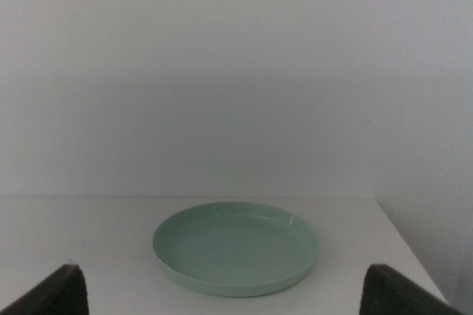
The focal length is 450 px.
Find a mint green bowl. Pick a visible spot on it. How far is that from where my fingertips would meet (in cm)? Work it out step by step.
Where the fingertips would meet: at (221, 302), depth ≈ 11.9 cm
Mint green bowl: at (236, 248), depth ≈ 51.9 cm
Ahead = object depth − fingertip depth = 51.9 − 11.9 = 40.0 cm
Right of the fingertips ≈ 4.2 cm
Down from the fingertips ≈ 4.6 cm
Distance = √(ahead² + right² + down²) = √(40.0² + 4.2² + 4.6²) = 40.5 cm
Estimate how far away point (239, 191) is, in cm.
65.6
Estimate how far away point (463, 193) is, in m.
0.642
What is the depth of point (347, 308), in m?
0.418
